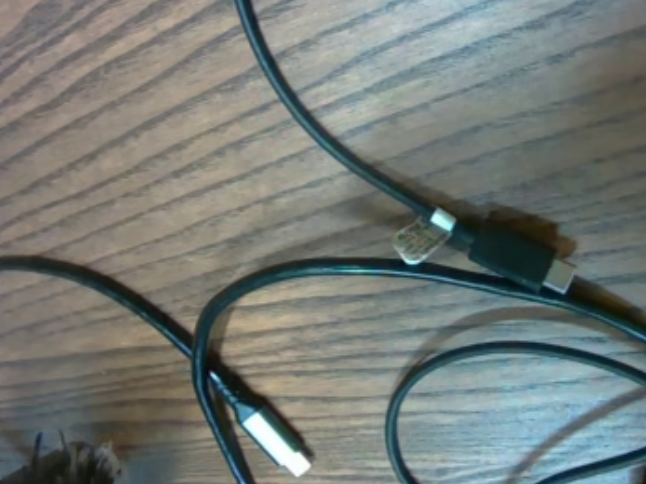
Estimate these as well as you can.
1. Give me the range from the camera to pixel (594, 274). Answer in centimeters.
15.3 centimeters from the camera.
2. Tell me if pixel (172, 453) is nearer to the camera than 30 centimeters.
yes
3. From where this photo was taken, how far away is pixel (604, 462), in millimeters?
The depth is 169 millimeters.
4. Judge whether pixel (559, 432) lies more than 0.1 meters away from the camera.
yes
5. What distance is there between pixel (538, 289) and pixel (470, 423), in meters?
Roughly 0.053 meters.
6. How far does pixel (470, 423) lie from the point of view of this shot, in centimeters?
Roughly 18.4 centimeters from the viewpoint.
